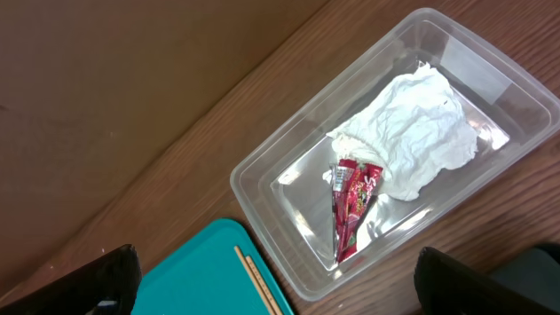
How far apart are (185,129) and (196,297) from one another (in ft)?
0.994

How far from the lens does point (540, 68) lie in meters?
0.358

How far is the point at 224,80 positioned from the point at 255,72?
57 mm

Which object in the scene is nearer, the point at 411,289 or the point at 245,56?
the point at 411,289

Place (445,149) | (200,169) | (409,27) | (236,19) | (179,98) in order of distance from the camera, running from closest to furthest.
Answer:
(409,27) → (445,149) → (236,19) → (179,98) → (200,169)

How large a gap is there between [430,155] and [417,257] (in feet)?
0.434

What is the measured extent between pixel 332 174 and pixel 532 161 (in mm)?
236

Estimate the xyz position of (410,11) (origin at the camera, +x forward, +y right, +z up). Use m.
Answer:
(0.435, 0.198, 0.222)

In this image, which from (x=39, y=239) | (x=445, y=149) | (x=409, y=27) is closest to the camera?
(x=409, y=27)

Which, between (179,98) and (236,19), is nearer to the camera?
(236,19)

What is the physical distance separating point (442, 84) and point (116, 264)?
41.7 centimetres

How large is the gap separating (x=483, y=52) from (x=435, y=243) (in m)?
0.229

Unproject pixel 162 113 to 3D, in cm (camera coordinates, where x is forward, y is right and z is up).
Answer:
(48.9, -20.0, 7.6)

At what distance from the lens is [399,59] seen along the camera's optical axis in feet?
1.336

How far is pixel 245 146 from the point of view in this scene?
1.647ft

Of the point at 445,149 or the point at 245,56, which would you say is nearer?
the point at 445,149

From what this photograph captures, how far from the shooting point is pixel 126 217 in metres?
0.579

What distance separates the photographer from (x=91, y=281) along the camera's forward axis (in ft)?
0.233

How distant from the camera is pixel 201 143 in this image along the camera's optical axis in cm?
54.0

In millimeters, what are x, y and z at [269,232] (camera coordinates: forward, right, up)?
(356, -13, -93)

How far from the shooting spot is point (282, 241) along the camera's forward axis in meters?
0.410

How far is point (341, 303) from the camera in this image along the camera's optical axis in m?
0.396

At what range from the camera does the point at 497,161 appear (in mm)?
352
